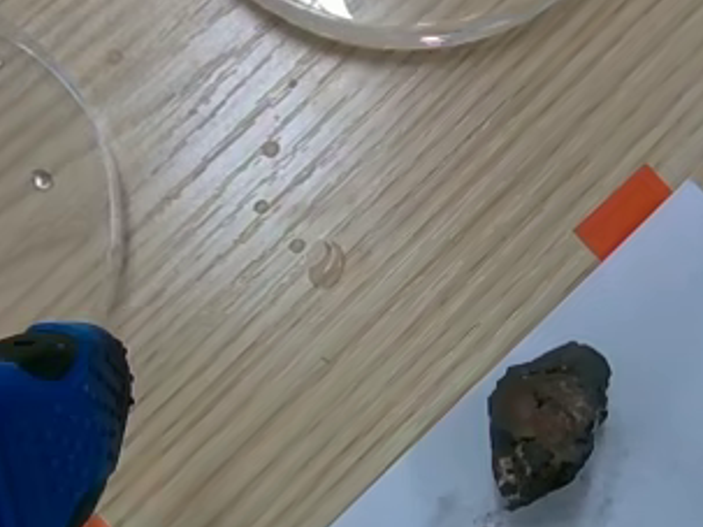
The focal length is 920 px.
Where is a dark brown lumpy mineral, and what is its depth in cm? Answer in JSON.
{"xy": [546, 421], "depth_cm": 14.0}
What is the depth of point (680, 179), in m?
0.168
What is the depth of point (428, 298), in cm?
16.4
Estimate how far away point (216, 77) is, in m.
0.170
